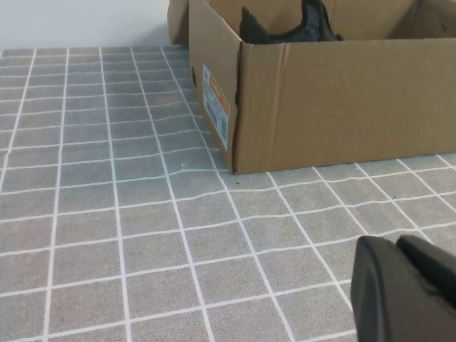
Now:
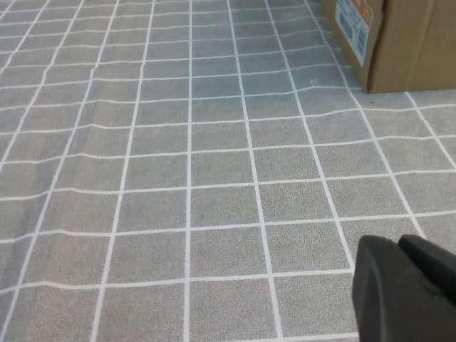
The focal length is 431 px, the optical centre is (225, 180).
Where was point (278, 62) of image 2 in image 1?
[151, 146]
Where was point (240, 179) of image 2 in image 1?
[106, 272]
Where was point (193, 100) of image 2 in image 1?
[61, 188]
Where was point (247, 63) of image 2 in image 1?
[121, 147]
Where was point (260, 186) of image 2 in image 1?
[127, 278]
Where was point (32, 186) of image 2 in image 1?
out of view
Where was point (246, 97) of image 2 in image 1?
[117, 183]
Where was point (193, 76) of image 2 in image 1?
[62, 163]
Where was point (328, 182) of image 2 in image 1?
[196, 267]
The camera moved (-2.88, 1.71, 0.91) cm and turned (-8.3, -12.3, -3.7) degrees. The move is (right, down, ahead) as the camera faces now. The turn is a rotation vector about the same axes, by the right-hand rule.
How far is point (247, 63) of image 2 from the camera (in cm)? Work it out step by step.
Same point in image 1: (121, 147)
Lens distortion: small
With the camera's turn undone = (121, 147) rotated by (8.3, 12.3, 3.7) degrees = (219, 81)
Disparity in x = 219 − 247 = -28 px
Pixels from centre = 219 − 225 = -6 px
Depth = (focal length × move right − pixels from centre × move ahead) / disparity = (431 × (-2.88) − (-6) × 0.91) / (-28) = (-1241.28 − (-5.46)) / (-28) = -1235.82 / (-28) = 44.1 cm
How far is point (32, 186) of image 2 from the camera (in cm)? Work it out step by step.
Same point in image 1: out of view, so can't triangulate
Depth ≈ 31.6 cm
